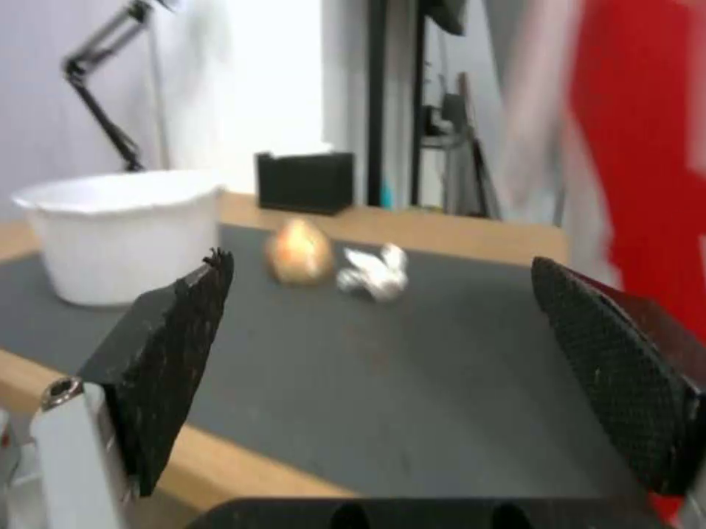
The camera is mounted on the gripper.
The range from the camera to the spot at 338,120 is 1.012 meters.
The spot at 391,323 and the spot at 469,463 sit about 0.162 meters from each other.
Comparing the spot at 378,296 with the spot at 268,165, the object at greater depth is the spot at 268,165.
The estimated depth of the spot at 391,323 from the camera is 0.390 meters.
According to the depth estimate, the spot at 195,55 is 1.012 meters from the camera.
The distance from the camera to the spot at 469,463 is 0.241 meters.
